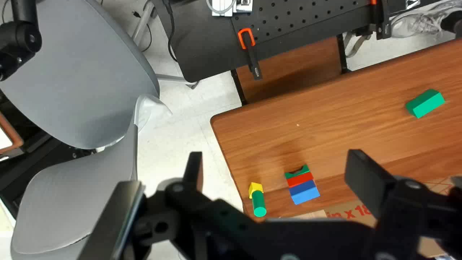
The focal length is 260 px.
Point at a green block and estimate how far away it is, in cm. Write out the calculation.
Pixel: (421, 105)
Edge pixels: (420, 95), (430, 111)
Size in pixels = √((430 − 420)² + (111 − 95)²) = 19 px
Physical size ≈ 4.2 cm
Depth = focal length × physical size / size in pixels = 260 × 4.2 / 19 = 57.5 cm
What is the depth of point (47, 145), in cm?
115.7
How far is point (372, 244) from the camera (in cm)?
7.4
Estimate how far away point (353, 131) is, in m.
0.639
